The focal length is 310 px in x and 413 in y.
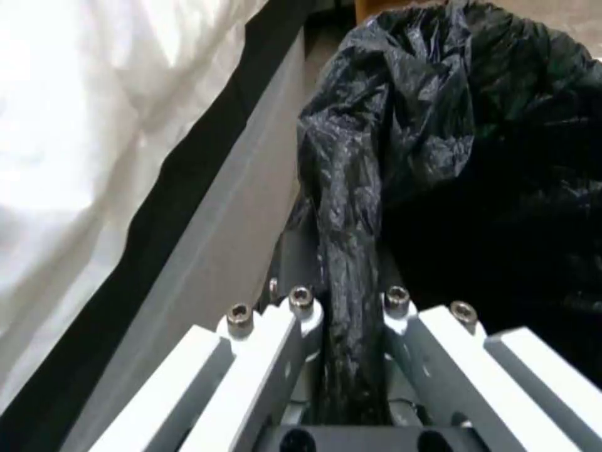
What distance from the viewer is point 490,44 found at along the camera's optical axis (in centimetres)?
13.8

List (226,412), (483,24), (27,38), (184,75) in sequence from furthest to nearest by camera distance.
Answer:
(184,75), (27,38), (483,24), (226,412)

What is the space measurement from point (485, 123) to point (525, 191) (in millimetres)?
43

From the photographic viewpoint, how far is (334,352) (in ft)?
0.301

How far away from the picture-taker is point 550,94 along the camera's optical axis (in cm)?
14.6

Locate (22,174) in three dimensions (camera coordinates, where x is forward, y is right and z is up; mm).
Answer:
(185, -170, 24)

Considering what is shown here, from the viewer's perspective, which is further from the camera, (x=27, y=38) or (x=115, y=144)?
(x=115, y=144)

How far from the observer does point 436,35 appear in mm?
131

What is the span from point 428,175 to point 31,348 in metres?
0.274

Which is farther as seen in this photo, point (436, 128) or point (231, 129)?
point (231, 129)

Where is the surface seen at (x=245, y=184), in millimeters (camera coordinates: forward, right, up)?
(507, -91, 51)

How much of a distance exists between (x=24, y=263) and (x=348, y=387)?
0.216 metres

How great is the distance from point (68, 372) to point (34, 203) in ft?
0.470

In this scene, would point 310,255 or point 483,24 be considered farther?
point 483,24

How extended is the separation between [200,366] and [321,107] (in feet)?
0.283

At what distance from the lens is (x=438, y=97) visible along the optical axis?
4.81 inches

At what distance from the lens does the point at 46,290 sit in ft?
0.702

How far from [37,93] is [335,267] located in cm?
21.7

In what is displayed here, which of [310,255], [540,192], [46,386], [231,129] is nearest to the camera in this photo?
[310,255]

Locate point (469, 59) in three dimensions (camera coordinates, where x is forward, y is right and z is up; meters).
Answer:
(0.134, 0.075, 0.055)

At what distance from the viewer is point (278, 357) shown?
0.249 feet

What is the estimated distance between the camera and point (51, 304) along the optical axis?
0.720 ft

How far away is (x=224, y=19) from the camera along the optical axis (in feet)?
1.245
